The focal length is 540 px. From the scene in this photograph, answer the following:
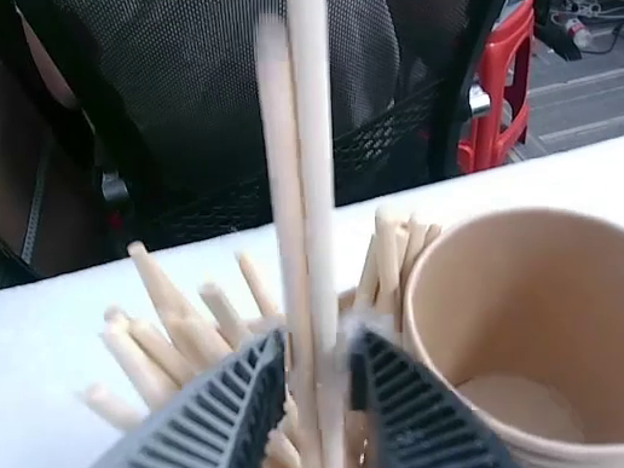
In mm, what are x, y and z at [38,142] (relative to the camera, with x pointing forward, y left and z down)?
(1384, 687, -230)

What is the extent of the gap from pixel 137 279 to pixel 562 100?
184.9 centimetres

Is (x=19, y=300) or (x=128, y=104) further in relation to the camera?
(x=128, y=104)

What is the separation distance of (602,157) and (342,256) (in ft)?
0.768

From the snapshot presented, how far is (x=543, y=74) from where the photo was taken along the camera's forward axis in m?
2.008

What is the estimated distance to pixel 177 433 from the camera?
92mm

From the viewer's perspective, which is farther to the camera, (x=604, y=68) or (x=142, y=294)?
(x=604, y=68)

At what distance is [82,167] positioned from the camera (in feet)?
5.344

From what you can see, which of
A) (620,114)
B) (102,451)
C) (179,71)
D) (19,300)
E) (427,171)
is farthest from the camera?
(620,114)

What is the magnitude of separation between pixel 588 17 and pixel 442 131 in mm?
1934

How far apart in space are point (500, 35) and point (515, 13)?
3.27 inches

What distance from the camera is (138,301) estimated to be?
389 millimetres

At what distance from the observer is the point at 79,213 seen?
150.2 cm

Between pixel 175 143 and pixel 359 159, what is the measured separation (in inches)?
9.40

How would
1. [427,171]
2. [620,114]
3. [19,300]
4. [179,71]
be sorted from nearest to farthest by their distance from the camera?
[19,300] < [179,71] < [427,171] < [620,114]

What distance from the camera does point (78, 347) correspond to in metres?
0.367

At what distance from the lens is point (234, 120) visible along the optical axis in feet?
1.928

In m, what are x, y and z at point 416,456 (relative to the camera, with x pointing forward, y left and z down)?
(0.088, -0.017, 0.036)

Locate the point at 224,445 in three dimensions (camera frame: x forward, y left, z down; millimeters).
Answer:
(91, 15, 35)

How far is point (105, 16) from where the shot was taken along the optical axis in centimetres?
45.0

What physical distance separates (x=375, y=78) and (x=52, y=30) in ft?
1.084

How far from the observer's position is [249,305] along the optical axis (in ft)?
1.235
